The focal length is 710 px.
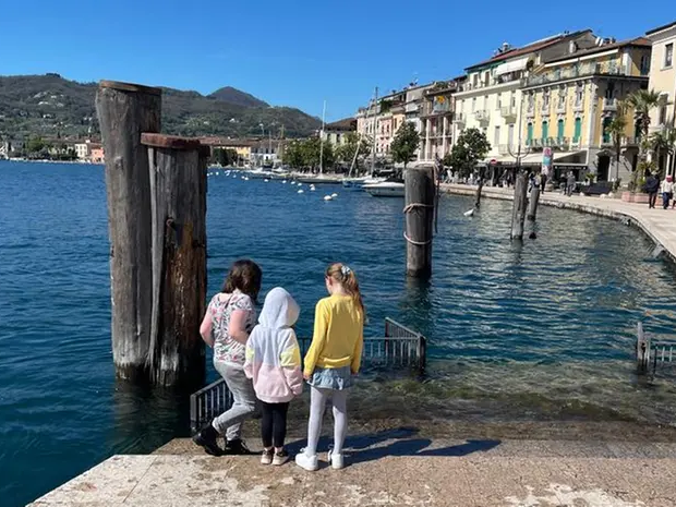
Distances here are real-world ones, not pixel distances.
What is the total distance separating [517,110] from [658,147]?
29481 millimetres

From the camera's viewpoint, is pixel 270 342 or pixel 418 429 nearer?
pixel 270 342

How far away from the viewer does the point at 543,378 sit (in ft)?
29.7

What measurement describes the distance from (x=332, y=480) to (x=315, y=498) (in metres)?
0.32

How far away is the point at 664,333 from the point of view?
1166cm

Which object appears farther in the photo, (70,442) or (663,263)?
(663,263)

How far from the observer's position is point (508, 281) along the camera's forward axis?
17.2m

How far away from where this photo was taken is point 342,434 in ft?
16.7

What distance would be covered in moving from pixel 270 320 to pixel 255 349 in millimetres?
261

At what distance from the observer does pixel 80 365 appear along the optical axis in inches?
390

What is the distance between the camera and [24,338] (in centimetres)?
1148

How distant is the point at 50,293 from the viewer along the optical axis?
15.3m

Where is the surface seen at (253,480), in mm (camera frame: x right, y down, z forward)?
(-568, 1533, 4876)

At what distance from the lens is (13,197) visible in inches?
2061

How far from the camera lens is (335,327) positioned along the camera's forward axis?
16.3 ft

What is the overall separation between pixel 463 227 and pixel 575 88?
3660 cm

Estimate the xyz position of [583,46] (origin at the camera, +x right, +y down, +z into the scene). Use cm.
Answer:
(2530, -2133, 7221)

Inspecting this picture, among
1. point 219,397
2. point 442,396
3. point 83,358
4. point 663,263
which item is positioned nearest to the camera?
point 219,397

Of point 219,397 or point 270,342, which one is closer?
point 270,342

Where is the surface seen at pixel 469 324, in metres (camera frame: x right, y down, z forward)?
(2.33, 1.26, 12.55)

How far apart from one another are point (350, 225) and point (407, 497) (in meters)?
31.1

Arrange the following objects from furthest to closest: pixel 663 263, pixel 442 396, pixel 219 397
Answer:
1. pixel 663 263
2. pixel 442 396
3. pixel 219 397

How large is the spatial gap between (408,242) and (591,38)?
65.3 m
